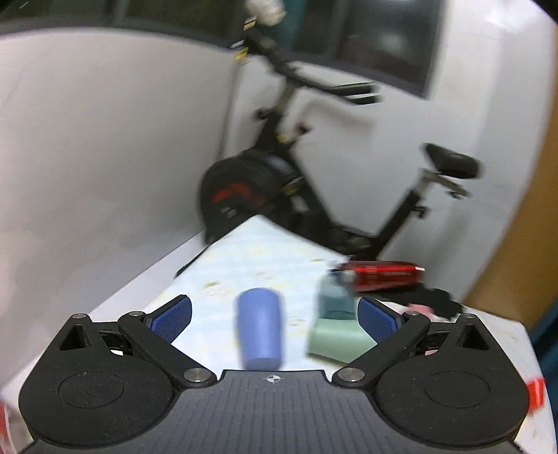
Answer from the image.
Operator: I'd like to know which is nearer the camera: the teal cup seen at (333, 295) or pixel (292, 60).
(1) pixel (292, 60) (2) the teal cup seen at (333, 295)
Robot: 2
Operator: Camera distance of the blue cup seen at (261, 328)?
(1) 168 mm (2) 1232 mm (3) 634 mm (4) 326 mm
Robot: 4
Operator: Depth estimate for the pale patterned cloth seen at (244, 265), please.
(1) 49 mm (2) 107 mm (3) 508 mm (4) 233 mm
Robot: 3
Operator: What's the camera depth reading for pixel (378, 166)?
(1) 1077 mm (2) 1682 mm
Robot: 1
Operator: How far is pixel (497, 213) from where the picture was taken?
(1) 413 mm (2) 831 mm (3) 585 mm (4) 1178 mm
Robot: 3
Operator: Which one is closer up, the green cup seen at (337, 341) or pixel (421, 249)?
(1) the green cup seen at (337, 341) (2) pixel (421, 249)
Robot: 1
Operator: Need the closer of pixel (394, 368) and pixel (322, 133) to the camera.
(1) pixel (322, 133) (2) pixel (394, 368)
Robot: 2
